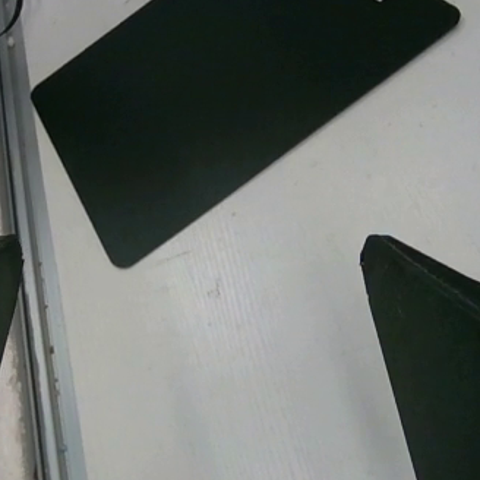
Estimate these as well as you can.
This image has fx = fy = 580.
Relative to the gripper, the clipboard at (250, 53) is on the right.
In the pointing direction, the distance still to close between the jaws and the clipboard is 28.9 cm.
